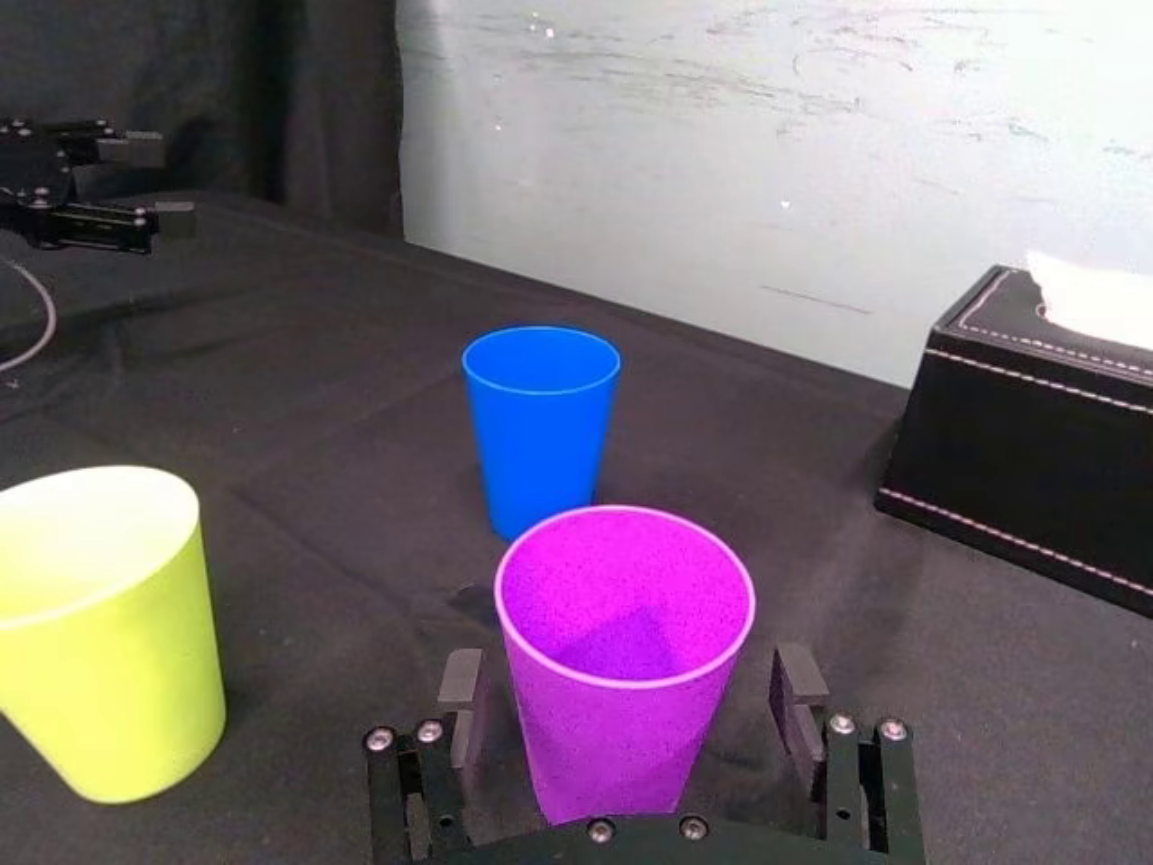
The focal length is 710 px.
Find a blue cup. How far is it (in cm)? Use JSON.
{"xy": [550, 469], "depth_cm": 28.1}
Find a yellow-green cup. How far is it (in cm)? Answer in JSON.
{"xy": [110, 662], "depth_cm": 17.0}
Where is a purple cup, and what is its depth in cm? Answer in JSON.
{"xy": [626, 604], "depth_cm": 21.4}
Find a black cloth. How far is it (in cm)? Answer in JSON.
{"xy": [271, 359], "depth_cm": 45.7}
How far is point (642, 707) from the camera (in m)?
0.150
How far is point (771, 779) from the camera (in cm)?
21.8
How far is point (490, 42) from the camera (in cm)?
86.1
